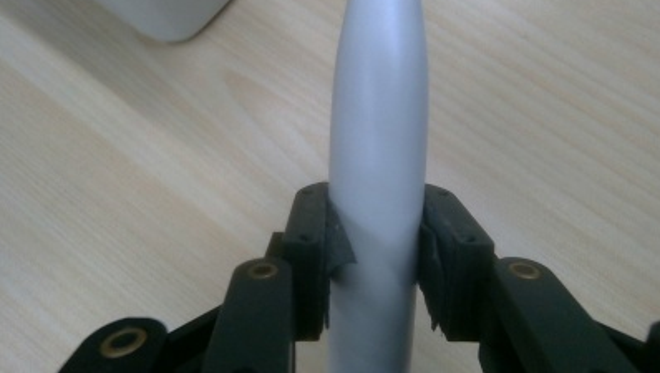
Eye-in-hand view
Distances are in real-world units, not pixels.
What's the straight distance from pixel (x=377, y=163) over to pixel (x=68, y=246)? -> 17.2 centimetres.
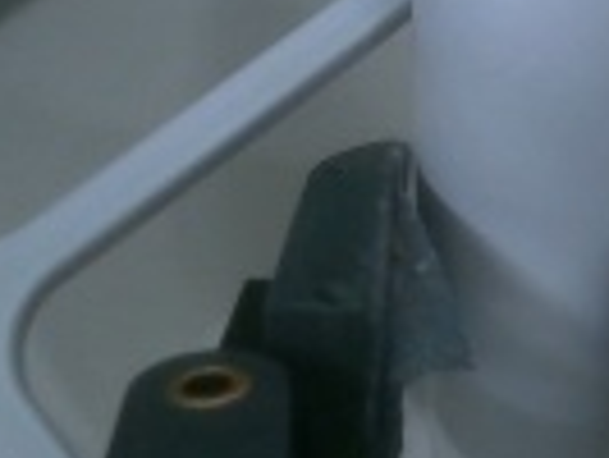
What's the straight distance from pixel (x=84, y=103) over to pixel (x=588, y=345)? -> 6.9 centimetres.
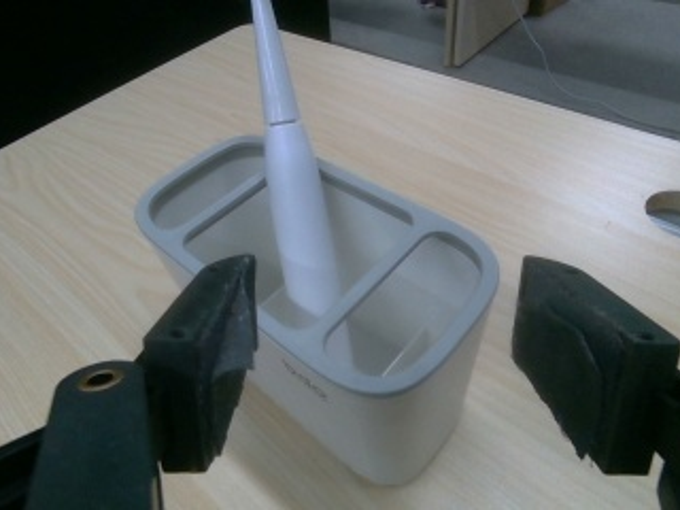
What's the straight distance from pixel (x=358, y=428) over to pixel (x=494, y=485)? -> 9.8 centimetres.
